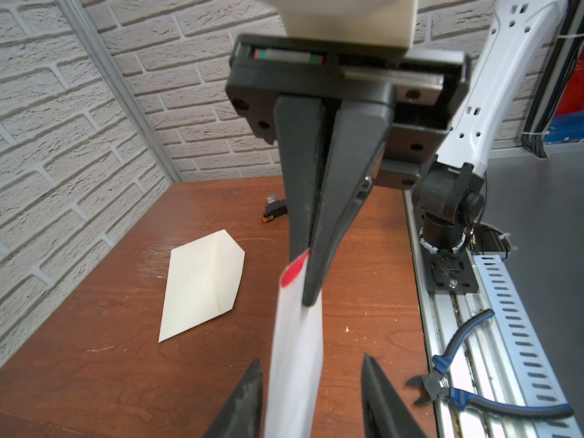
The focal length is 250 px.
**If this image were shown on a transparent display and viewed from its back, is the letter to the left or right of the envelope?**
Left.

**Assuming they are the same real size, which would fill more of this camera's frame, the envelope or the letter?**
The letter.

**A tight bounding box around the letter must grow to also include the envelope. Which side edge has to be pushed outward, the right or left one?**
Left.

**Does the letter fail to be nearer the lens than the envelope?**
No.

